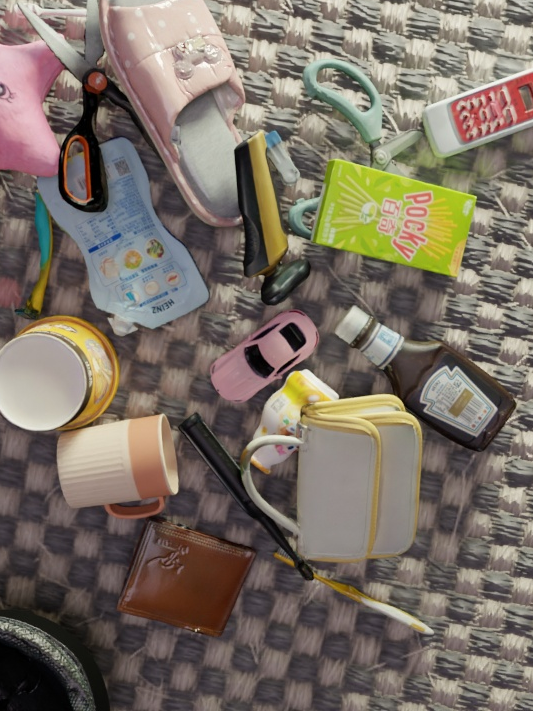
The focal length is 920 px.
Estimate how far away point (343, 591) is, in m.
0.965
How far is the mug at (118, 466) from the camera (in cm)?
93.5
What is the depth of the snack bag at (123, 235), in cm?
92.8
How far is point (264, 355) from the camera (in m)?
0.922
